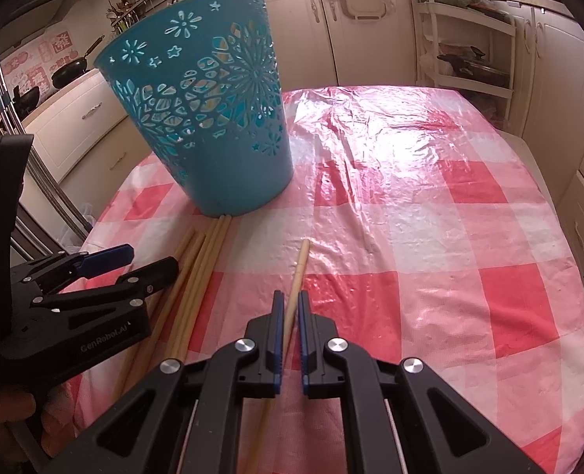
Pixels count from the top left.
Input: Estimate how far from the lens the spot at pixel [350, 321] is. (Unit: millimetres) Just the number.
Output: 118
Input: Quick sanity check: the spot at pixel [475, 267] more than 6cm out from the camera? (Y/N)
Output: Y.
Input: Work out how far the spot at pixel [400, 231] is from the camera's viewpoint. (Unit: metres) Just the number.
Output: 0.146
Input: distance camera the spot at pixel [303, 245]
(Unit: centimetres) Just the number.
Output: 15.5
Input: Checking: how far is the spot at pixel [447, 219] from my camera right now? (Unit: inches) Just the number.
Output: 5.6
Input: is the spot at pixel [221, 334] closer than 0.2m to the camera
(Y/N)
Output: Y.
